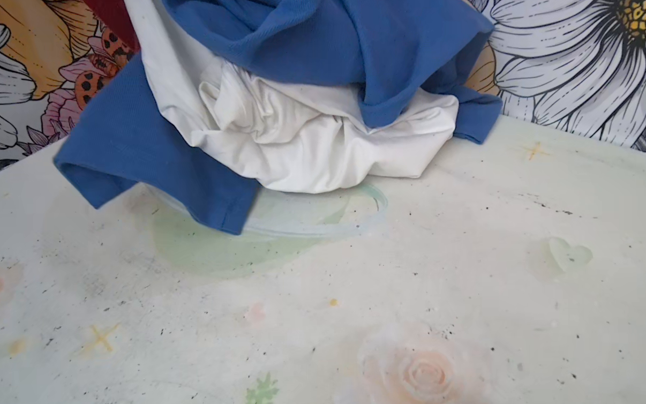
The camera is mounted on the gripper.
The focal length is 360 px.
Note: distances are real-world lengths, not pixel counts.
Euclidean pixel 173,209–pixel 140,272 ... 75 mm
pixel 464,92 distance from viewpoint ... 437 mm
range to pixel 387,30 ... 349 mm
nearer of pixel 63,400 and pixel 644,325 ... Pixel 644,325
sensor-to-pixel 462,215 distance ... 319 mm
